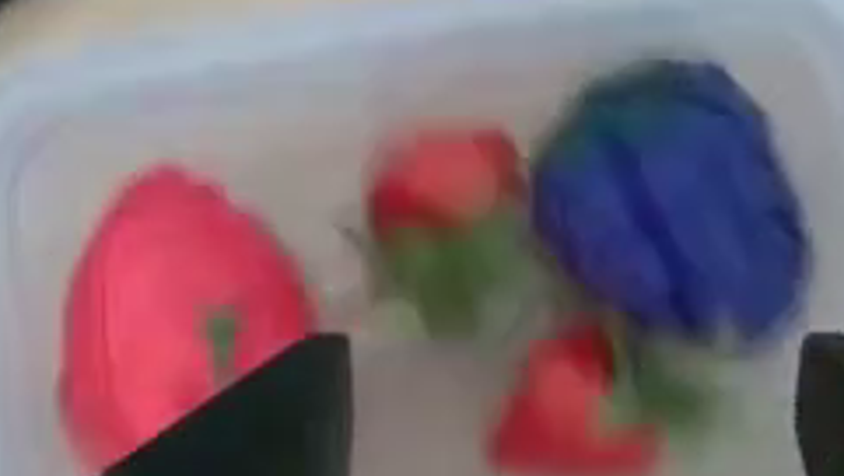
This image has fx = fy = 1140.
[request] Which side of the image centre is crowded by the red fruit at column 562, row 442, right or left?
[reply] right
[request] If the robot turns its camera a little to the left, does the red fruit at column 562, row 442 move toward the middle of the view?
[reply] no
